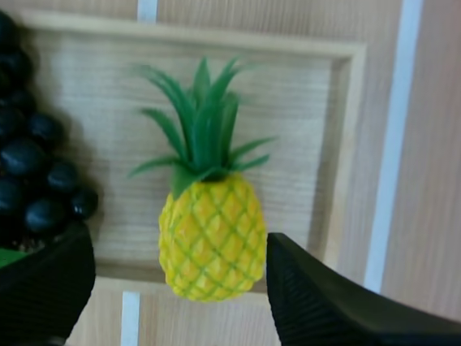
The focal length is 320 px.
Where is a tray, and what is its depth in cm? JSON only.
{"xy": [303, 91], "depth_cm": 19.1}
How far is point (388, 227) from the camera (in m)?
0.209
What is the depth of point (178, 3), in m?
0.195
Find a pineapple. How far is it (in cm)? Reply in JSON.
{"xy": [212, 227], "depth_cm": 14.6}
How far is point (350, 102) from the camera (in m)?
0.177
